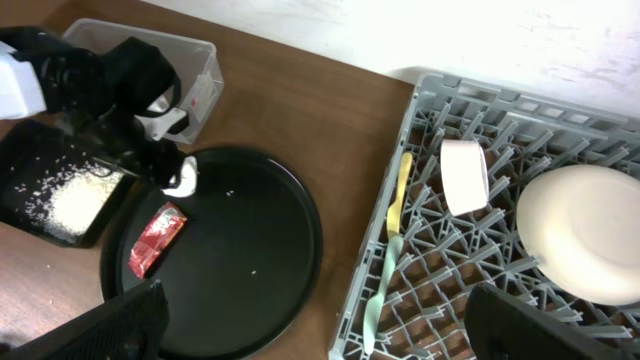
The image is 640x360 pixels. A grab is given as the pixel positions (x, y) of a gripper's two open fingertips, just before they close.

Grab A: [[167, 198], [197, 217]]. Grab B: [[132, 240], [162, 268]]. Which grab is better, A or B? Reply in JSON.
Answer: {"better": "B", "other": "slips"}

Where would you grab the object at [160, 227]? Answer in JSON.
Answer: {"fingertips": [[135, 234], [168, 262]]}

